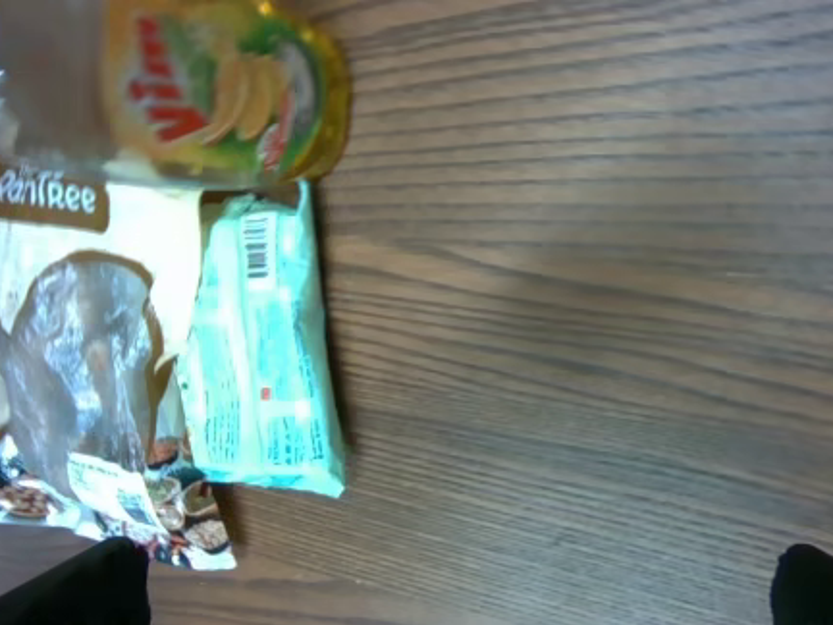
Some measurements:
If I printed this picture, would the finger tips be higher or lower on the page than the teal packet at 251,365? lower
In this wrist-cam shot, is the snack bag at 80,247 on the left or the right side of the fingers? left
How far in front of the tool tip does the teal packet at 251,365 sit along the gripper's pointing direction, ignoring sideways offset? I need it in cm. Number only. 15.8
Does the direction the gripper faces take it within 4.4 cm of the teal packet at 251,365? no
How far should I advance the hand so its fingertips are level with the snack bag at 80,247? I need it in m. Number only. 0.181
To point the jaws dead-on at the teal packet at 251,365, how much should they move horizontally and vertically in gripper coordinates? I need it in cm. left: 9.3, down: 4.4
